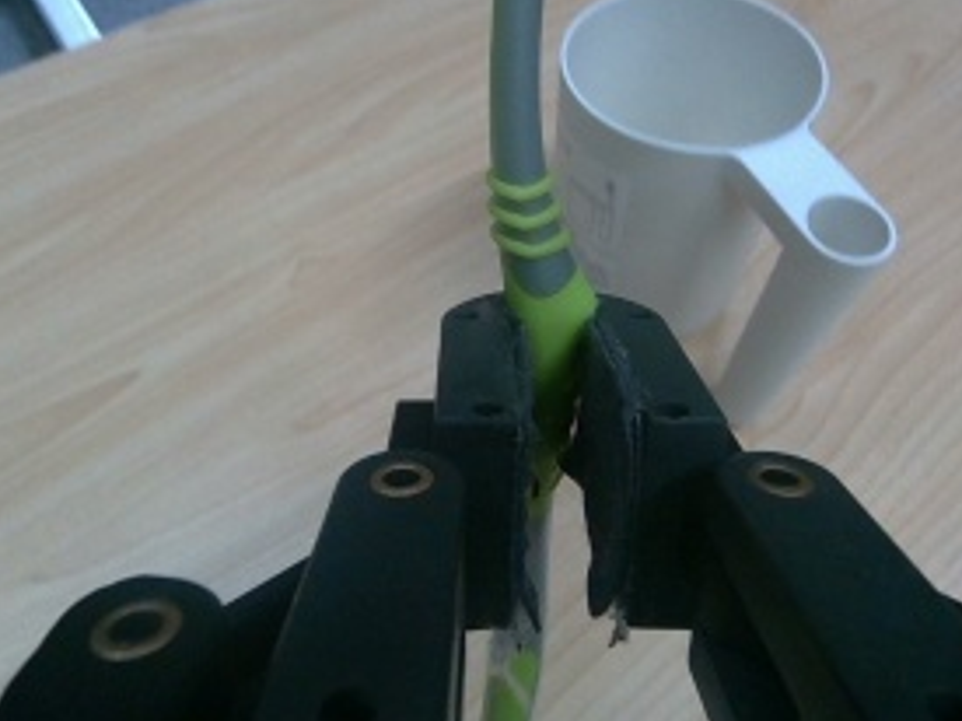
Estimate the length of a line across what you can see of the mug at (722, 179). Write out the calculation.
Real size ≈ 11.1 cm
Opposite edges: (569, 30), (850, 304)
Size in the image = √((850 - 569)² + (304 - 30)²) = 392 px
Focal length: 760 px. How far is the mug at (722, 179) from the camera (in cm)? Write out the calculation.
Distance = focal length × real size / size in the image = 760 × 11.1 / 392 = 21.5 cm
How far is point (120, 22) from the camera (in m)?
1.353
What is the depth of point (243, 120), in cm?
34.4
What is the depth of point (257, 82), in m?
0.357
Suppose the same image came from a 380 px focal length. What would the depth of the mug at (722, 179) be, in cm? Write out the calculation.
Distance = focal length × real size / size in the image = 380 × 11.1 / 392 = 10.8 cm
